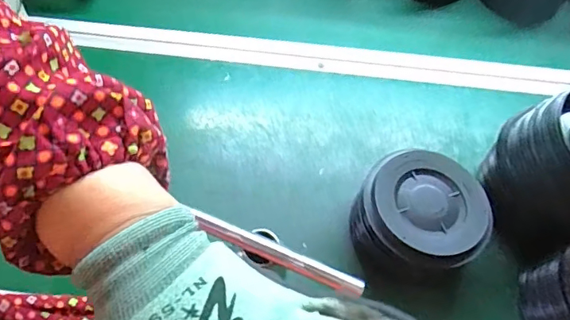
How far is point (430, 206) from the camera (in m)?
0.46
